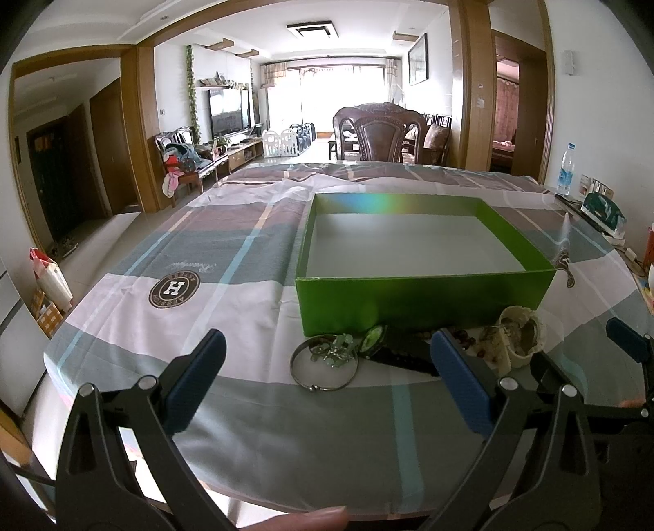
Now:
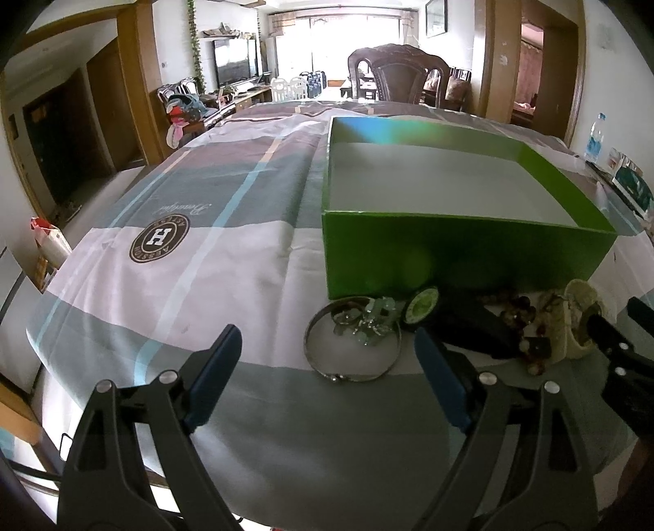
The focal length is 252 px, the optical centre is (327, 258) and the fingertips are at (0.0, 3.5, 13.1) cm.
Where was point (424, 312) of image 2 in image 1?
[371, 344]
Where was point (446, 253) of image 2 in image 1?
[397, 302]
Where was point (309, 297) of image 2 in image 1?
[293, 336]
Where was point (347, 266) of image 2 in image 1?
[317, 315]
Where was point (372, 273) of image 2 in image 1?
[336, 318]
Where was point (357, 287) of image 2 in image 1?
[326, 328]
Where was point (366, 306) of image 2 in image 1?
[333, 341]
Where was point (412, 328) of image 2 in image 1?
[364, 355]
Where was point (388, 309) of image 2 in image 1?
[348, 342]
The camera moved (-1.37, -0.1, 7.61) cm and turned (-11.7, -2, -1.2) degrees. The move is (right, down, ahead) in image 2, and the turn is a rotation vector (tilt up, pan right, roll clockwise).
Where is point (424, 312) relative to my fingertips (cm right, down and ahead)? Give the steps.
Match in image 1: (371, 344)
Lens distortion: too large to triangulate
Depth ~ 14.0 cm
Right of the camera ~ 5.8 cm
Down from the camera ~ 3.2 cm
Offset = (right, down, depth) - fingertips = (5.8, 3.2, 14.0) - (0.0, 3.5, 13.1) = (5.8, -0.3, 0.9) cm
Would closing now pinch that exact spot? no
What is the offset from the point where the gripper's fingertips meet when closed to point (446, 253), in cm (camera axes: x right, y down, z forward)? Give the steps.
Match in image 1: (397, 302)
Lens distortion: too large to triangulate
Depth ~ 13.7 cm
Right of the camera ~ 7.0 cm
Down from the camera ~ -0.3 cm
Offset = (right, down, depth) - fingertips = (7.0, -0.3, 13.7) - (0.0, 3.5, 13.1) = (7.0, -3.8, 0.6) cm
Would closing now pinch that exact spot? no
